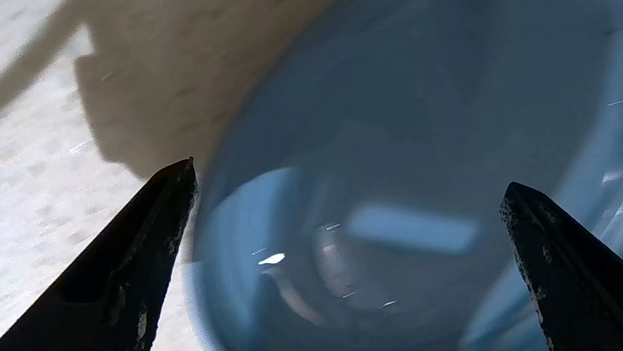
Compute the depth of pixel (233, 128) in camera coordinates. 0.130 m.
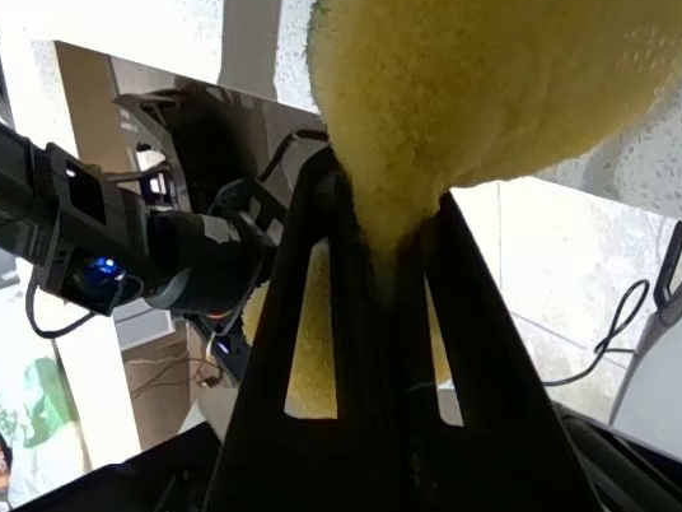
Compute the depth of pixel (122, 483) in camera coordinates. 0.350 m.
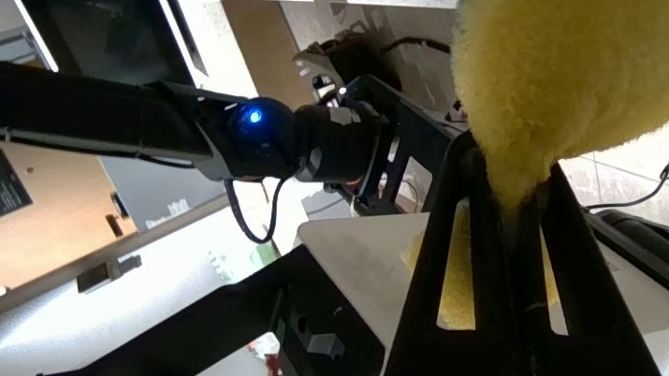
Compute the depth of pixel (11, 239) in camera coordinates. 3.350 m.
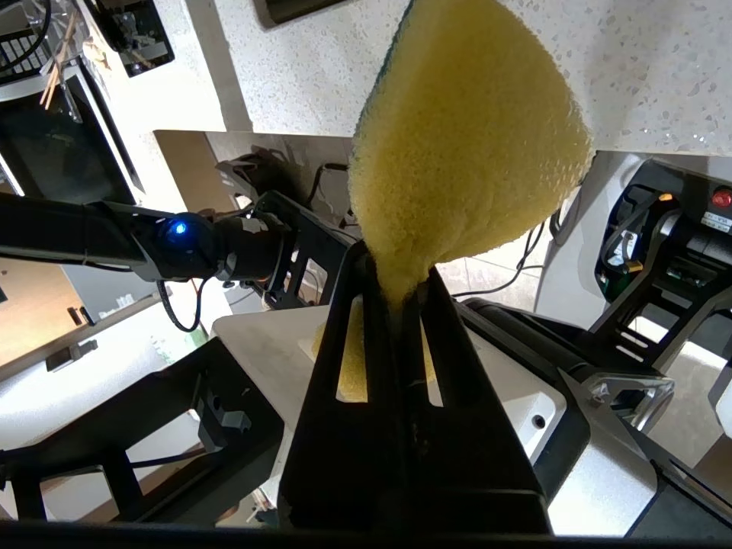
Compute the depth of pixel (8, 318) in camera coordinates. 2.935 m.
